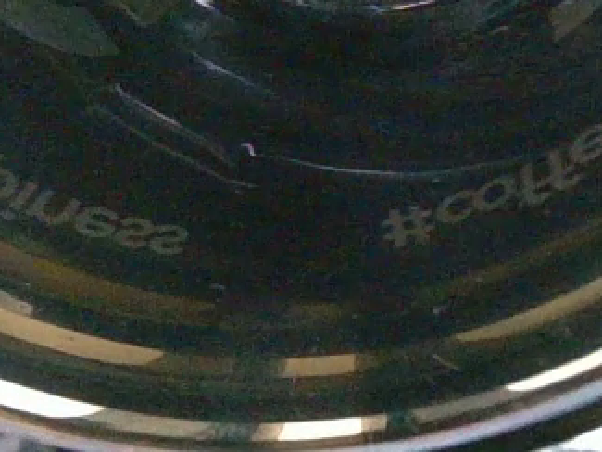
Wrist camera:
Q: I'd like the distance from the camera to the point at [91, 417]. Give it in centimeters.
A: 7.1 cm
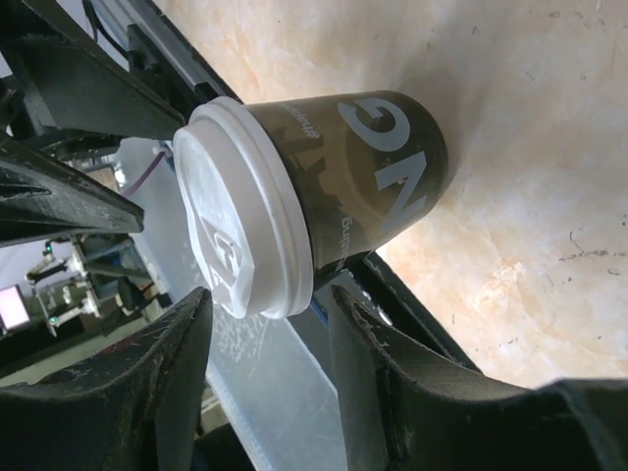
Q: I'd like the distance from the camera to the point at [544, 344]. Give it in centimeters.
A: 19.4 cm
